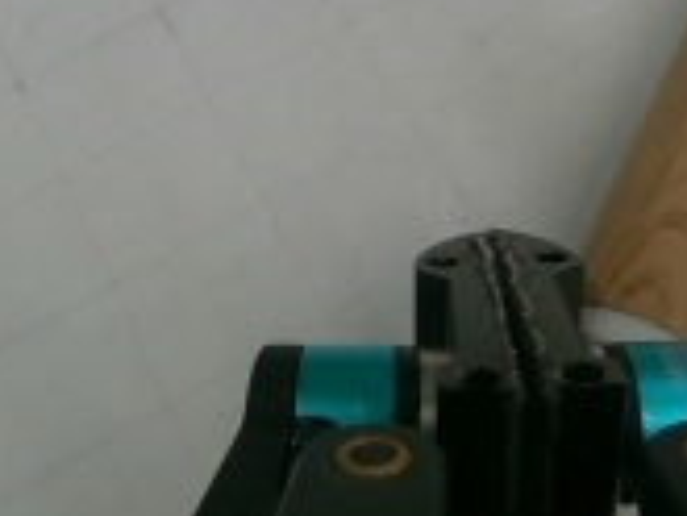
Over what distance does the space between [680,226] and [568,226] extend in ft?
0.06

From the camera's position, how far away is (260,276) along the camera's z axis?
12.8cm

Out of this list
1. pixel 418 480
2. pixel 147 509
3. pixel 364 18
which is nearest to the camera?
pixel 418 480

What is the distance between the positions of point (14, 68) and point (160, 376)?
0.06m

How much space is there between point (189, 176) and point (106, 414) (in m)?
0.04

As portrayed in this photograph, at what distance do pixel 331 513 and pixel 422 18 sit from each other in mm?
96

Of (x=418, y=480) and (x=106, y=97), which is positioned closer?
(x=418, y=480)

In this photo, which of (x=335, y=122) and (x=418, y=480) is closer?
(x=418, y=480)

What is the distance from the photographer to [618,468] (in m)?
0.07

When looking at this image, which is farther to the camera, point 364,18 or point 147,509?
point 364,18

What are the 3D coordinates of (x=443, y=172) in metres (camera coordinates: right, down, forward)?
(0.014, -0.012, 0.129)

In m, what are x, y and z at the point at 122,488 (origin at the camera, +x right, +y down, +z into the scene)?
(-0.029, 0.030, 0.120)

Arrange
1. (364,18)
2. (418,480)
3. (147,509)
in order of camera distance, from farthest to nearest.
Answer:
(364,18) → (147,509) → (418,480)

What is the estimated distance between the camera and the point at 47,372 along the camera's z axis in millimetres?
128

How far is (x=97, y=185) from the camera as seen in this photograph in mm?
138

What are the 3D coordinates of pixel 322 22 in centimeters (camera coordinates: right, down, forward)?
(-0.3, -3.7, 14.2)

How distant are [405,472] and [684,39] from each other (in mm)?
90

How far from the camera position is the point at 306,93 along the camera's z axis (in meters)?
0.14

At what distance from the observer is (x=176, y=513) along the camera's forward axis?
0.12 m

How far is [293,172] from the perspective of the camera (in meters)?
0.13

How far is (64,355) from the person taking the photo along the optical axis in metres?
0.13

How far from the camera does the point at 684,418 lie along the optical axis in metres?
0.08

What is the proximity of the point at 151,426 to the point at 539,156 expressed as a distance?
0.07m
